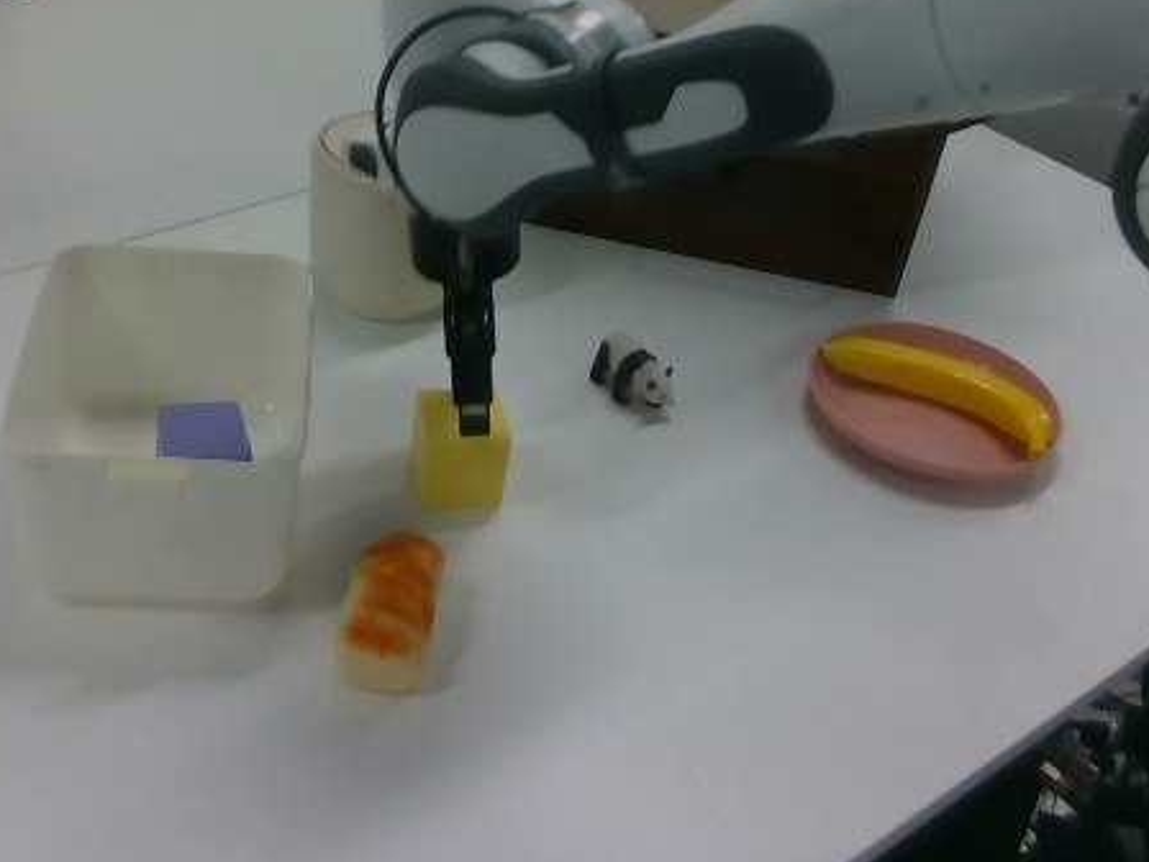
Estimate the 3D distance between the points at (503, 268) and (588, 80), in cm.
26.8
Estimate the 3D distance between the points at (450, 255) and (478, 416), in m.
0.121
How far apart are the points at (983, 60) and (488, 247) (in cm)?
38.9
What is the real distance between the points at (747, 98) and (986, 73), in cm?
10.5
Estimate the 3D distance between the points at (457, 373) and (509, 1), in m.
0.252
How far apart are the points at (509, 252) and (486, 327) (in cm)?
5.3
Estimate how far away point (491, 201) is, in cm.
83.1
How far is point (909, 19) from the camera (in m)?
0.695
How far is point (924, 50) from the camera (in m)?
0.696
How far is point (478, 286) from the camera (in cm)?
102.1
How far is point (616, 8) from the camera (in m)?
0.893
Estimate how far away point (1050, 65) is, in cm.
67.1
